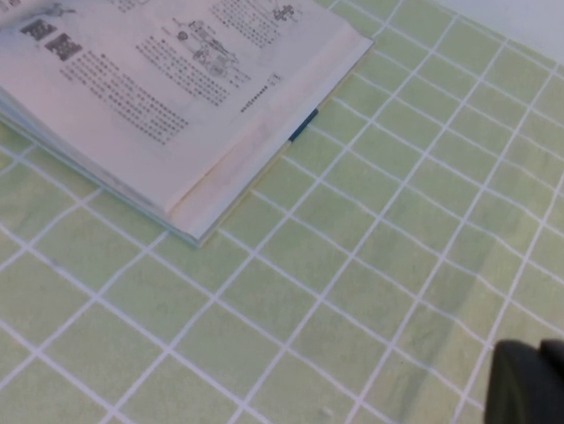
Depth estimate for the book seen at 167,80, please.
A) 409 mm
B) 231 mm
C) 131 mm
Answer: A) 409 mm
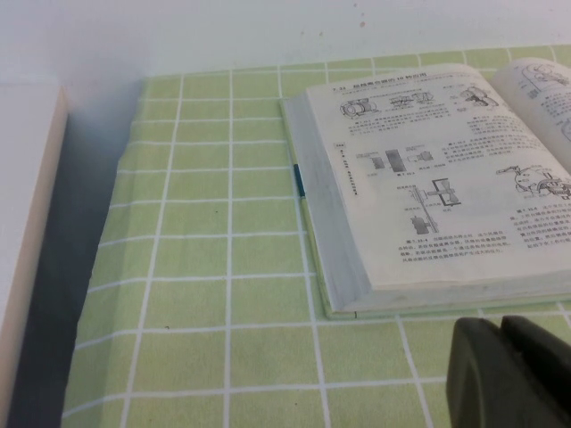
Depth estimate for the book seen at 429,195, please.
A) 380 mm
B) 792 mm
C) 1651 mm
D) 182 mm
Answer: A) 380 mm
